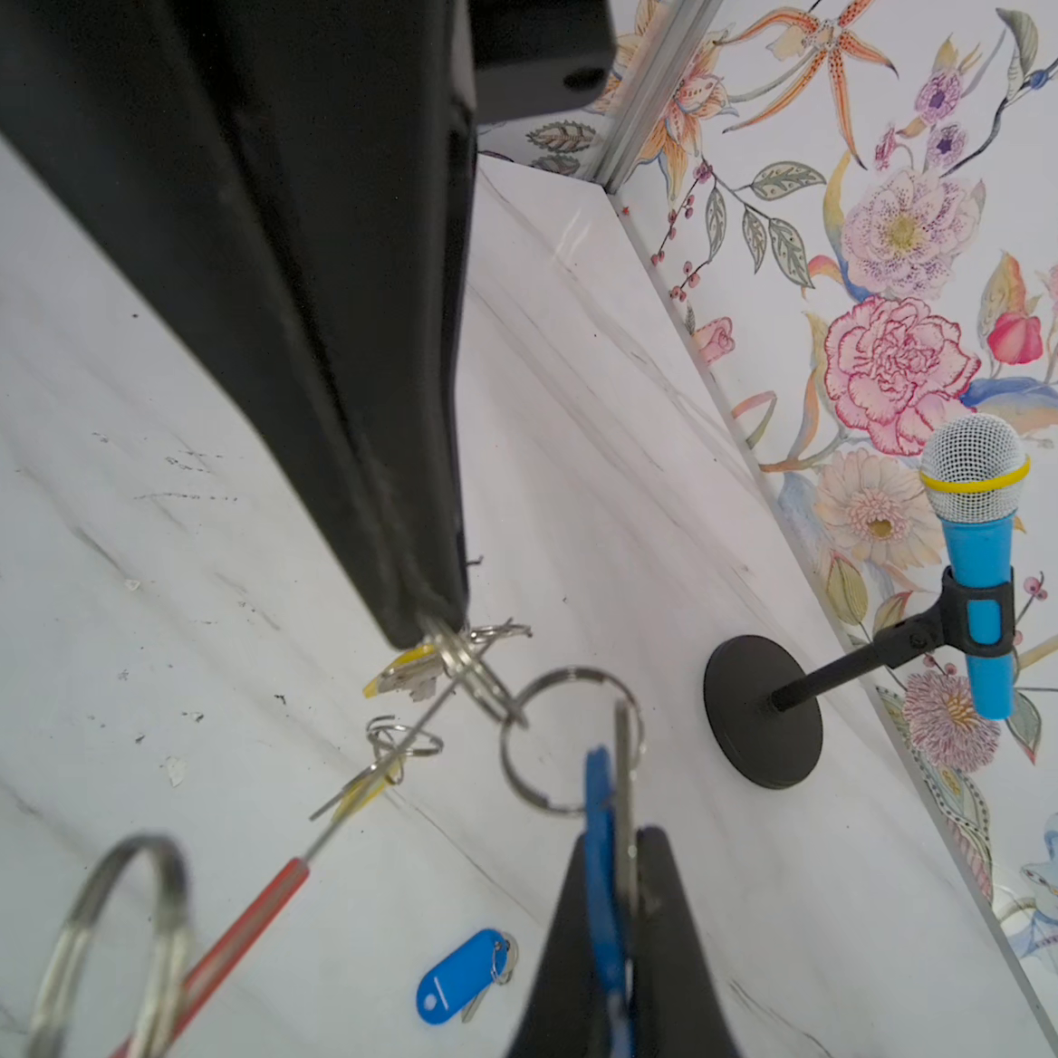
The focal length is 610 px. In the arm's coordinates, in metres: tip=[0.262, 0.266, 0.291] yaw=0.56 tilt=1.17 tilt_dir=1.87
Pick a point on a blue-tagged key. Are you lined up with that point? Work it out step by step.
Blue-tagged key: pixel (594, 799)
Spot straight below the gripper: (306, 950)
Offset right in the picture ≈ -0.012 m, after correcting for the viewing angle (in raw pixels, the point is right of the landing spot)
Offset up in the picture ≈ 0.003 m
Picture right, in the arm's axes = (cos(yaw), sin(yaw)) = (cos(0.56), sin(0.56)) = (0.847, 0.531)
Picture up, in the arm's axes = (-sin(yaw), cos(yaw)) = (-0.531, 0.847)
Move = offset right × picture right + offset up × picture up = -0.012 × (0.847, 0.531) + 0.003 × (-0.531, 0.847) = (-0.012, -0.004) m
Goal = tip + move = (0.262, 0.266) + (-0.012, -0.004) = (0.250, 0.262) m
Distance to move = √((-0.012)² + (-0.004)²) = 0.013 m
Lined up (within 0.02 m)? 0.013 < 0.02, so yes
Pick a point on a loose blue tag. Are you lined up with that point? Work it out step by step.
Loose blue tag: pixel (458, 972)
Spot straight below the gripper: (306, 950)
Offset right in the picture ≈ 0.075 m
Offset up in the picture ≈ -0.008 m
Picture right, in the arm's axes = (cos(yaw), sin(yaw)) = (cos(0.56), sin(0.56)) = (0.847, 0.531)
Picture up, in the arm's axes = (-sin(yaw), cos(yaw)) = (-0.531, 0.847)
Move = offset right × picture right + offset up × picture up = 0.075 × (0.847, 0.531) + (-0.008) × (-0.531, 0.847) = (0.068, 0.033) m
Goal = tip + move = (0.262, 0.266) + (0.068, 0.033) = (0.330, 0.299) m
Distance to move = √(0.068² + 0.033²) = 0.076 m
Lined up (within 0.02 m)? 0.076 ≥ 0.02, so no
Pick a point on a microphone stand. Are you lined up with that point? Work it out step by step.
Microphone stand: pixel (765, 710)
Spot straight below the gripper: (306, 950)
Offset right in the picture ≈ 0.299 m
Offset up in the picture ≈ 0.153 m
Picture right, in the arm's axes = (cos(yaw), sin(yaw)) = (cos(0.56), sin(0.56)) = (0.847, 0.531)
Picture up, in the arm's axes = (-sin(yaw), cos(yaw)) = (-0.531, 0.847)
Move = offset right × picture right + offset up × picture up = 0.299 × (0.847, 0.531) + 0.153 × (-0.531, 0.847) = (0.172, 0.288) m
Goal = tip + move = (0.262, 0.266) + (0.172, 0.288) = (0.434, 0.554) m
Distance to move = √(0.172² + 0.288²) = 0.335 m
Lined up (within 0.02 m)? 0.335 ≥ 0.02, so no
